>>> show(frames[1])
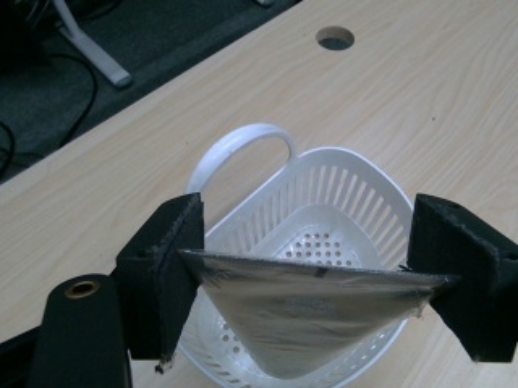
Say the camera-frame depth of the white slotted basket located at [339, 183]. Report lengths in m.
0.263m.
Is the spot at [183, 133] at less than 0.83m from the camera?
Yes.
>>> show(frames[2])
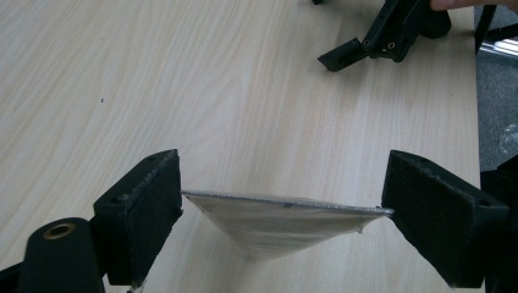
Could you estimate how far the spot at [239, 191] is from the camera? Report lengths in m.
0.223m.
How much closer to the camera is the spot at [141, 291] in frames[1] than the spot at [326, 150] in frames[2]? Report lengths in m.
0.169m.
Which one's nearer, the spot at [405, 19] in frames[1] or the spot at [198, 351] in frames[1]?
The spot at [198, 351] in frames[1].
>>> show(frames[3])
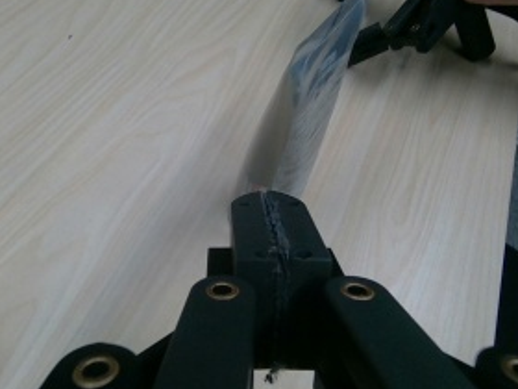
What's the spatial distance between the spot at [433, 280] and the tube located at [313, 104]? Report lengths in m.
0.151m.
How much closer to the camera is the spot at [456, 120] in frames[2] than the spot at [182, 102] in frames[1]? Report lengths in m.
0.145m.
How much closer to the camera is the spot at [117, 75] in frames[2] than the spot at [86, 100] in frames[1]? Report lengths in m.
1.044m.
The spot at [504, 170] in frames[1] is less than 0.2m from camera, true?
No.
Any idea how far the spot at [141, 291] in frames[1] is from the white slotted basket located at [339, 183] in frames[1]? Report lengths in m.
0.212m.
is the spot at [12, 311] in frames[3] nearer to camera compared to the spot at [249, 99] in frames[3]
Yes.
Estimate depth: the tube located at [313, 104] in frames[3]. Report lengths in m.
0.169m.
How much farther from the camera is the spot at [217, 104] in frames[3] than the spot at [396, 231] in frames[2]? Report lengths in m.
0.083m.
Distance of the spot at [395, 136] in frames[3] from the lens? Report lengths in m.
0.315m.
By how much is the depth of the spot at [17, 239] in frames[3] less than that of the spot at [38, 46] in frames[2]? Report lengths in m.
0.054m.
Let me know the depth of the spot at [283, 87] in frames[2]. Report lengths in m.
0.263m.
